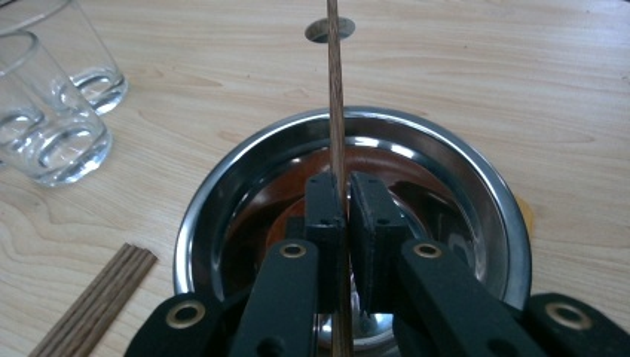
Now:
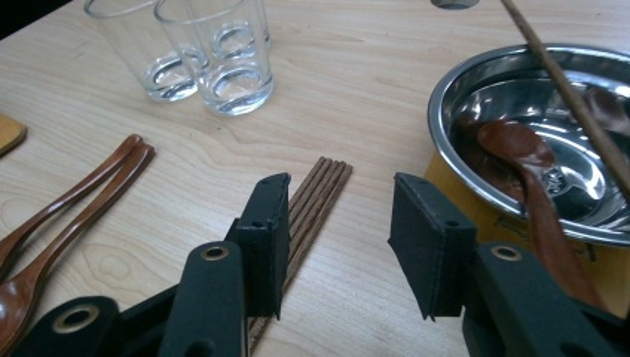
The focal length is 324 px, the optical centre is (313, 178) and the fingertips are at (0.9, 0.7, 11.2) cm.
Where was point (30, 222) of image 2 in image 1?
out of view
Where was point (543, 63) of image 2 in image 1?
[331, 132]
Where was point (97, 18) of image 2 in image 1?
out of view
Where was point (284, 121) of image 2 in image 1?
[108, 192]
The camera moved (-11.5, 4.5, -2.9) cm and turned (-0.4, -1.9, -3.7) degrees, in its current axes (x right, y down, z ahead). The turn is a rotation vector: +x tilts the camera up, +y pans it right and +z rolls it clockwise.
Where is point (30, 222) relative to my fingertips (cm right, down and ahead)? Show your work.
Same point in image 1: out of view, so can't triangulate
Depth by eye ≈ 21.9 cm
Right of the camera ≈ -19.4 cm
Down from the camera ≈ 3.0 cm
Offset = (right, down, depth) - fingertips = (-19.4, 3.0, 21.9) - (0.9, 0.7, 11.2) = (-20.3, 2.3, 10.7) cm
Between the fingers? no
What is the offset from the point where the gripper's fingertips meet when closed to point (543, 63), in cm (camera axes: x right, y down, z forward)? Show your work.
Same point in image 1: (331, 132)
Lens distortion: small
Corrected for the turn = (331, 132) rotated by (0.4, 1.9, 3.7) degrees = (345, 131)
Disparity in x = 345 - 543 = -198 px
Pixels from centre = 345 - 313 = 32 px
Depth = (focal length × move right - pixels from centre × move ahead) / disparity = (324 × (-11.5) - 32 × (-2.9)) / (-198) = (-3726 - (-92.8)) / (-198) = -3633.2 / (-198) = 18.3 cm
Right of the camera ≈ 13.1 cm
Down from the camera ≈ -6.6 cm
Offset = (right, down, depth) - fingertips = (13.1, -6.6, 18.3) - (0.9, 0.7, 11.2) = (12.2, -7.3, 7.1) cm
Between the fingers? no
